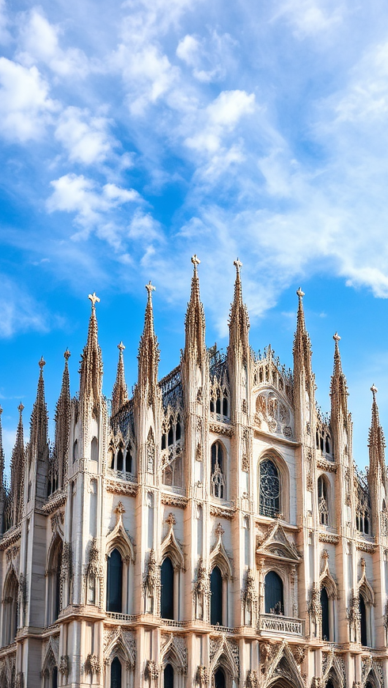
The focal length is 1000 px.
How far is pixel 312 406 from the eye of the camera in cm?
5918

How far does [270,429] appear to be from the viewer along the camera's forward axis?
5705cm

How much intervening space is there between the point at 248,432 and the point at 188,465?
464 cm

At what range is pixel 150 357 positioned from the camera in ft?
171

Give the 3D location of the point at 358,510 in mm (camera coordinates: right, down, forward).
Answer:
(9946, 10103, 60213)

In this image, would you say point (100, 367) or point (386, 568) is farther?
point (386, 568)

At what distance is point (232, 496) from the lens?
53.3 m

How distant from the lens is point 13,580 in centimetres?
5839

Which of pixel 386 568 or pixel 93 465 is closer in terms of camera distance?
pixel 93 465

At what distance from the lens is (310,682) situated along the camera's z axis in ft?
173

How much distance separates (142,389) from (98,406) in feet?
10.6

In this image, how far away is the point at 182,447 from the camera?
173ft

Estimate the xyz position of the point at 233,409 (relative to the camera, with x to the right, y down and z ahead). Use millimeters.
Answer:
(2169, 3632, 55191)

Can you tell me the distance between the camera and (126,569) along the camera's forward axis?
48.6m

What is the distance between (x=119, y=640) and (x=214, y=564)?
7433 mm

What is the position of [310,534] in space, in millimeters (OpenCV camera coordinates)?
(6584, 10789, 55968)

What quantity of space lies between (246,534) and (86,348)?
42.9ft

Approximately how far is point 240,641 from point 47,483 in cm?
1359

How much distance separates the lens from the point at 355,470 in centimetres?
6100

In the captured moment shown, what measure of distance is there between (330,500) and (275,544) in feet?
19.6

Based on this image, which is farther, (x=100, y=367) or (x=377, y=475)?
(x=377, y=475)
